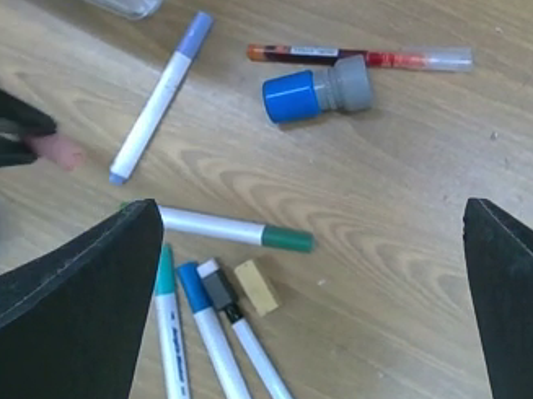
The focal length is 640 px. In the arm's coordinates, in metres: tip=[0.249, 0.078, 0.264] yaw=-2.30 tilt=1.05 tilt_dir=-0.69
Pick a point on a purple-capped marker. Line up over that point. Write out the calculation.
Purple-capped marker: at (144, 127)
Spot straight below the gripper: (352, 233)
Offset right in the image ≈ -0.131 m
Offset up in the image ≈ 0.068 m
Image right, in the arm's axes = (cos(yaw), sin(yaw)) = (cos(-2.30), sin(-2.30)) = (-0.666, -0.746)
Image up, in the arm's axes = (-sin(yaw), cos(yaw)) = (0.746, -0.666)
Move = offset right × image right + offset up × image up = -0.131 × (-0.666, -0.746) + 0.068 × (0.746, -0.666) = (0.138, 0.052) m
Goal = tip + move = (0.249, 0.078) + (0.138, 0.052) = (0.387, 0.130) m
Length of the move = √(0.138² + 0.052²) = 0.147 m
Lined up already (within 0.02 m)? 0.147 ≥ 0.02, so no
